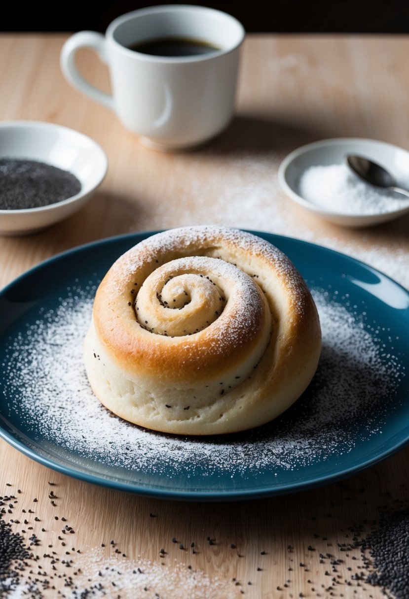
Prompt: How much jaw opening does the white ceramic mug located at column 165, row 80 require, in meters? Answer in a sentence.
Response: The white ceramic mug located at column 165, row 80 is roughly 0.114 meters across.

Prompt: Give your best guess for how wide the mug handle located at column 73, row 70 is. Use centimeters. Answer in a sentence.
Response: The mug handle located at column 73, row 70 is approximately 3.1 centimeters in width.

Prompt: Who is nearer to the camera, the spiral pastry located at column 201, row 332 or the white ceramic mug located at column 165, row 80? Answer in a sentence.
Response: When the spiral pastry located at column 201, row 332 and the white ceramic mug located at column 165, row 80 are compared by distance to the camera, the closer is the spiral pastry.

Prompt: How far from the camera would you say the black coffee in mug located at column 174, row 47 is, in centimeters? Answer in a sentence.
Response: Looking through the camera, the black coffee in mug located at column 174, row 47 is about 69.9 centimeters away.

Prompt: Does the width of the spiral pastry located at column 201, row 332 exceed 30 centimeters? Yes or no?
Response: No

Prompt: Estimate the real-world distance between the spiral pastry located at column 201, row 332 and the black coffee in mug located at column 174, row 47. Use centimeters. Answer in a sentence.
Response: The spiral pastry located at column 201, row 332 and the black coffee in mug located at column 174, row 47 are 28.6 centimeters apart.

